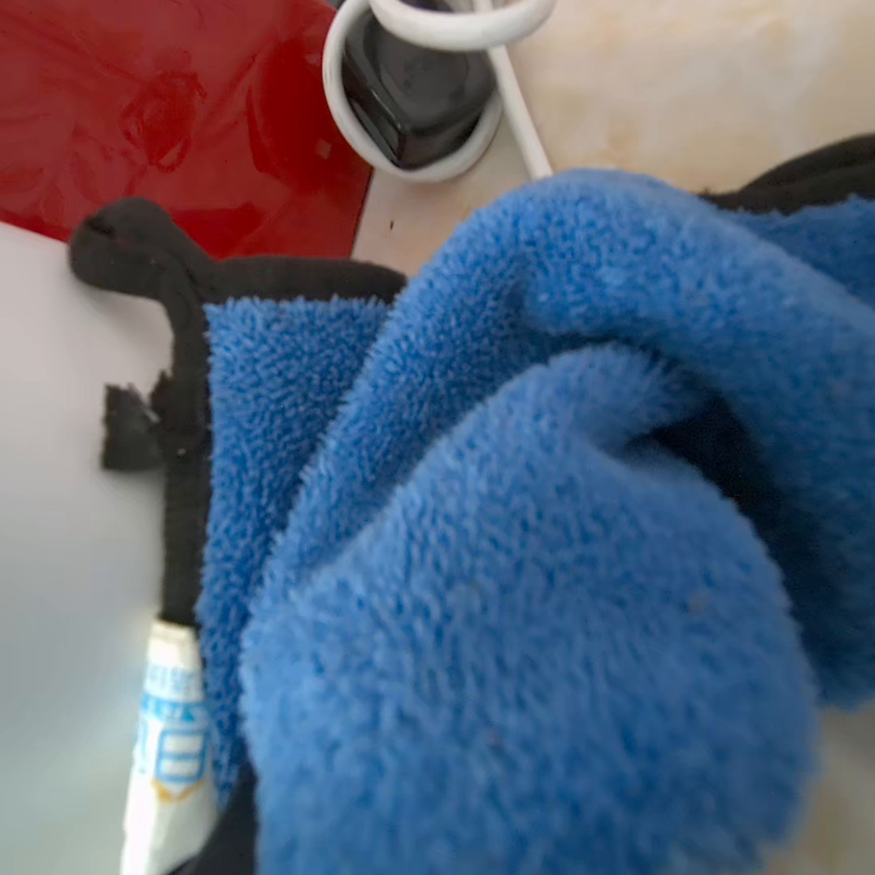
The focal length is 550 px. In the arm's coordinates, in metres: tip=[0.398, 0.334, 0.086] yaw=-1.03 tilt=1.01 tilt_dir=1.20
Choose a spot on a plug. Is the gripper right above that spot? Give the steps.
Plug: pixel (409, 107)
Where the gripper would land: (575, 670)
Gap right in the picture ≈ -0.025 m
Gap up in the picture ≈ 0.157 m
Picture right, in the arm's axes = (cos(yaw), sin(yaw)) = (cos(-1.03), sin(-1.03)) = (0.515, -0.857)
Picture up, in the arm's axes = (-sin(yaw), cos(yaw)) = (0.857, 0.515)
Move = gap right × picture right + gap up × picture up = -0.025 × (0.515, -0.857) + 0.157 × (0.857, 0.515) = (0.122, 0.102) m
Target = tip + move = (0.398, 0.334) + (0.122, 0.102) = (0.520, 0.436) m
Distance to move = √(0.122² + 0.102²) = 0.159 m
Lined up (within 0.02 m)? 0.159 ≥ 0.02, so no
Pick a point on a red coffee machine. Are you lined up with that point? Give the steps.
Red coffee machine: pixel (28, 90)
Where the gripper would land: (575, 670)
Gap right in the picture ≈ -0.095 m
Gap up in the picture ≈ 0.149 m
Picture right, in the arm's axes = (cos(yaw), sin(yaw)) = (cos(-1.03), sin(-1.03)) = (0.515, -0.857)
Picture up, in the arm's axes = (-sin(yaw), cos(yaw)) = (0.857, 0.515)
Move = gap right × picture right + gap up × picture up = -0.095 × (0.515, -0.857) + 0.149 × (0.857, 0.515) = (0.079, 0.158) m
Target = tip + move = (0.398, 0.334) + (0.079, 0.158) = (0.477, 0.492) m
Distance to move = √(0.079² + 0.158²) = 0.177 m
Lined up (within 0.02 m)? 0.177 ≥ 0.02, so no
